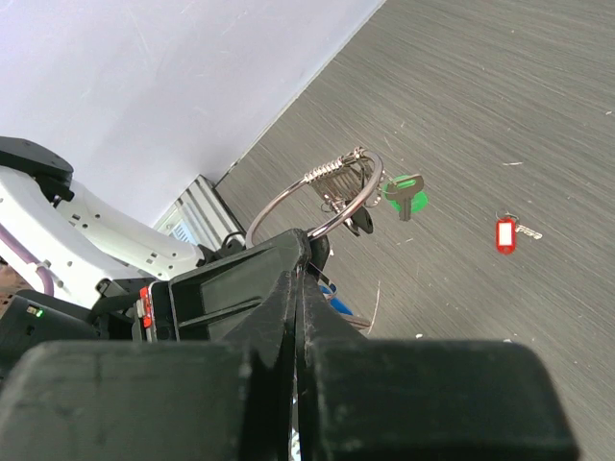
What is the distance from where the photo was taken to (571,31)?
540mm

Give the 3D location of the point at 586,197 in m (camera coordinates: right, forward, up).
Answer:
(0.352, 0.462, 0.046)

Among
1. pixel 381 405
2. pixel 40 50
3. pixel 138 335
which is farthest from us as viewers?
pixel 40 50

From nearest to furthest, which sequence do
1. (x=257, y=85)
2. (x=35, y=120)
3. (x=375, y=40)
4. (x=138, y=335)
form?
(x=138, y=335) → (x=35, y=120) → (x=375, y=40) → (x=257, y=85)

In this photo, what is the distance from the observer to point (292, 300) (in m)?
0.111

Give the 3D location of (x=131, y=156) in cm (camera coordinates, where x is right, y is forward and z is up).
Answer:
(-34.0, 74.7, 15.7)

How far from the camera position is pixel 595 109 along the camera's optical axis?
1.607ft

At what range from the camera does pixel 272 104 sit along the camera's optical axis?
0.835m

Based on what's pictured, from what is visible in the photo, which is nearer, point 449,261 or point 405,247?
point 449,261

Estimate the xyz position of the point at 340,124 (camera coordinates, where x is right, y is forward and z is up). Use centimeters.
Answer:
(7.1, 70.1, 20.5)

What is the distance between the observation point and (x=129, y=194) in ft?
2.613

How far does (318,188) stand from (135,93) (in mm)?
574

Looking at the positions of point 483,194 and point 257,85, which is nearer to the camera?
point 483,194

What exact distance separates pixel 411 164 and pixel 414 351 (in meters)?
0.601

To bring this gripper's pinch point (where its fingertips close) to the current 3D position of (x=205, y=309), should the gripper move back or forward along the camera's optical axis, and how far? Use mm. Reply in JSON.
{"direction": "forward", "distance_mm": 43}

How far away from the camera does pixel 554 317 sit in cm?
43.9

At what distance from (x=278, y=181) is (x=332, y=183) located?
0.505 metres

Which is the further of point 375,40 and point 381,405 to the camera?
point 375,40

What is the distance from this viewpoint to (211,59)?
0.706 m

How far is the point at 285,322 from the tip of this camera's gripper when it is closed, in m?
0.057

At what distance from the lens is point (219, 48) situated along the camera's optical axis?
700 mm

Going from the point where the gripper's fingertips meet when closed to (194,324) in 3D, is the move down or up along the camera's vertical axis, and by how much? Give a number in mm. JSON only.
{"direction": "down", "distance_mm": 27}

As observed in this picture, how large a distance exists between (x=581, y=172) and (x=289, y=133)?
1.621ft

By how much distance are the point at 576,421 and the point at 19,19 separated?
0.870m

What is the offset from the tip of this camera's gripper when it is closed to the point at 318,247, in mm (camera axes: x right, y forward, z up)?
(9, 18, 12)

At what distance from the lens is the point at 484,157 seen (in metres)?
0.543

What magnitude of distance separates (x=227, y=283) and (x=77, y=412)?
15.5 cm
